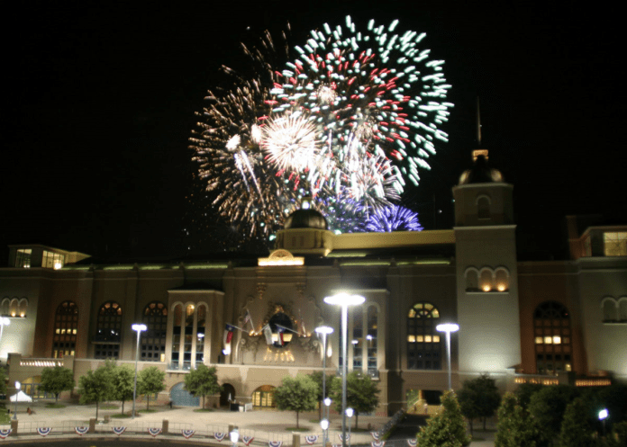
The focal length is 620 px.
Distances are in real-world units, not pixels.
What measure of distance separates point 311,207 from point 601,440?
4969 centimetres

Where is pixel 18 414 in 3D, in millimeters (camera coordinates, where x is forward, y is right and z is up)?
(54469, -25819, -16713)

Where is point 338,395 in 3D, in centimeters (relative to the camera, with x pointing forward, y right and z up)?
(5294, 211, -1463)

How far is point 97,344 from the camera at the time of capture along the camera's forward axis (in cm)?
6962

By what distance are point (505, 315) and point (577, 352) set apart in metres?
7.69

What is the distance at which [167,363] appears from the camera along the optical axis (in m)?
64.4

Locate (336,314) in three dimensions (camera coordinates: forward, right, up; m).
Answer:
(62.84, 2.32, -9.19)

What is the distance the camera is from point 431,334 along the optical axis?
6056cm

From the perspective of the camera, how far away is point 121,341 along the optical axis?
69.2 metres

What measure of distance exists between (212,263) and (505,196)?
33.3m

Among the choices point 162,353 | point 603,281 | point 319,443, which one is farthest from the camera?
point 162,353

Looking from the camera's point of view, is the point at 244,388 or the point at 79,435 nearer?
the point at 79,435

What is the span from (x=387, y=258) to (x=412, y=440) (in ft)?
88.0

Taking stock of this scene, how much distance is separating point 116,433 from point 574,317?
4133cm

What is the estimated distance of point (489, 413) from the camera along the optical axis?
1969 inches

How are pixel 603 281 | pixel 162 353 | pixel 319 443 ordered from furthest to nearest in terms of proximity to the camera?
1. pixel 162 353
2. pixel 603 281
3. pixel 319 443

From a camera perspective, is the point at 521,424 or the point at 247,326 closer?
the point at 521,424

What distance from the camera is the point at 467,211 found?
2371 inches

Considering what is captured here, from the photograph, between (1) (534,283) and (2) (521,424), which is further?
(1) (534,283)

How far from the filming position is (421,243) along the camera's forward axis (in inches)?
2842

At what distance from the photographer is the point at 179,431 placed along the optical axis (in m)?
47.1

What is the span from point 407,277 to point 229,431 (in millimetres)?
25407

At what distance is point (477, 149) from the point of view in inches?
2469
